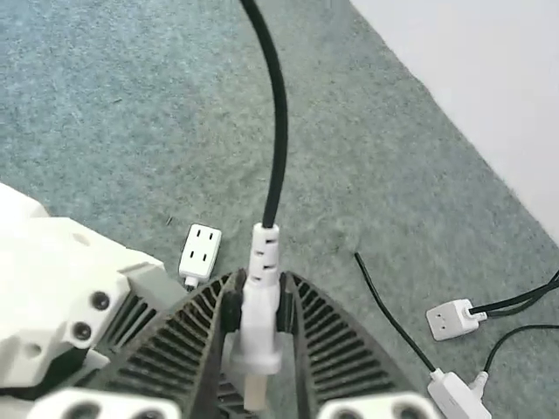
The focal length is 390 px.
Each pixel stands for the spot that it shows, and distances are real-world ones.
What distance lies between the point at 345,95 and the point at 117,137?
0.946 feet

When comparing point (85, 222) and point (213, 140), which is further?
point (213, 140)

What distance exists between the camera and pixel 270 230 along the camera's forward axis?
0.126m

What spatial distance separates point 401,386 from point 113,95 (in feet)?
1.500

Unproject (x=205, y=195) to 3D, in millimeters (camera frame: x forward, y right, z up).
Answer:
(413, -87, 16)

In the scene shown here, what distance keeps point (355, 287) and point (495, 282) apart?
0.556 ft

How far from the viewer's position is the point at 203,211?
0.404 metres

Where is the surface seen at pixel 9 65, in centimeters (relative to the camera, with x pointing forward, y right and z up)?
(43.2, -30.8, 15.9)

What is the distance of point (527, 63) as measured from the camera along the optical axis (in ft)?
1.453

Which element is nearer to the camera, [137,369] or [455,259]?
[137,369]

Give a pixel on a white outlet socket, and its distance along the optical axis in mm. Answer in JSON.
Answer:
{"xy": [200, 248], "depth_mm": 365}

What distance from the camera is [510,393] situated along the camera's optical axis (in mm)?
387

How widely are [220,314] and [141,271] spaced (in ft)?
0.131

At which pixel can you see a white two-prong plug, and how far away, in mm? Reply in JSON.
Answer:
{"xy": [259, 305], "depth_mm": 117}

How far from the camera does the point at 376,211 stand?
1.480ft

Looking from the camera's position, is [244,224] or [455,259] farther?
[455,259]

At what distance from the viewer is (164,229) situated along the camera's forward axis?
1.267ft

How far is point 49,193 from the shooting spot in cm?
37.8

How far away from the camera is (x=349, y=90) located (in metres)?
0.532
